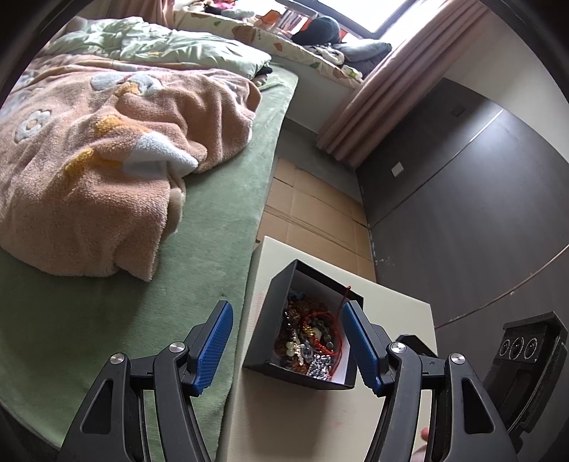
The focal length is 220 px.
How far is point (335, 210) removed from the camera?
4.140 feet

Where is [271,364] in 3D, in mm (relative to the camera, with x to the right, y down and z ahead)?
(-12, 93, 157)

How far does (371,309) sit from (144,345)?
32.9cm

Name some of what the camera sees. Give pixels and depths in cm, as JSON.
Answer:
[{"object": "black box", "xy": [274, 331], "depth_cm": 18.1}, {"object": "sheet", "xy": [213, 227], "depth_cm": 26.8}, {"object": "peach blanket", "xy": [107, 171], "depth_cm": 13.9}]

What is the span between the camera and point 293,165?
4.255ft

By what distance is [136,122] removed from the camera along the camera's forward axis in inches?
7.01

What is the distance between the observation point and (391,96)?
107.5 centimetres

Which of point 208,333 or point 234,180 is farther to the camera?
point 234,180

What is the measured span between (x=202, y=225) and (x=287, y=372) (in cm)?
19.5

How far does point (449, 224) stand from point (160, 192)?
1.048 meters

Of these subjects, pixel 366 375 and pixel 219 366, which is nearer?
pixel 366 375

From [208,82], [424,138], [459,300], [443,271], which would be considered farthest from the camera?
[424,138]

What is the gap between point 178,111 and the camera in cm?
24.9

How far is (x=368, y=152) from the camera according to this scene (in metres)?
1.506

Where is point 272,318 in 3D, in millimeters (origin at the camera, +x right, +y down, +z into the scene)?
(-13, 67, 199)

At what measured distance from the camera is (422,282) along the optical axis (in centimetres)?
83.0

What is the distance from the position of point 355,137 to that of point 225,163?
4.475ft

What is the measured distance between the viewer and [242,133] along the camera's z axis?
1.153 feet
